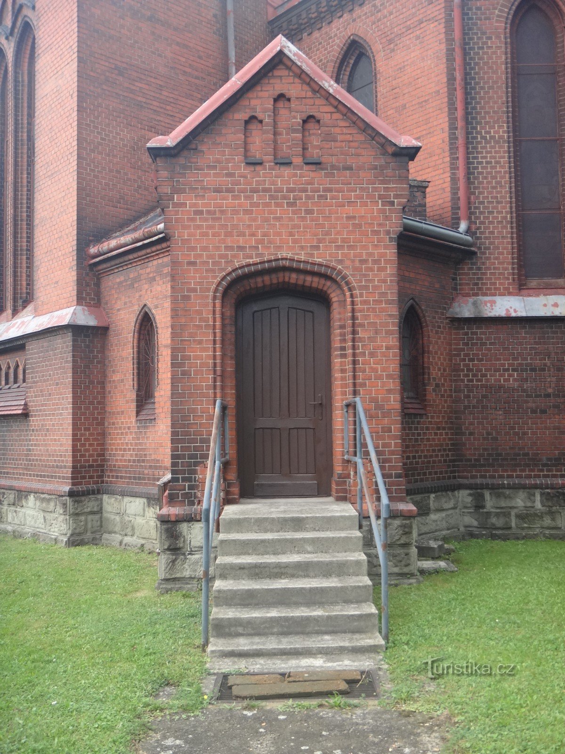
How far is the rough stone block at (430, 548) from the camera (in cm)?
851.6
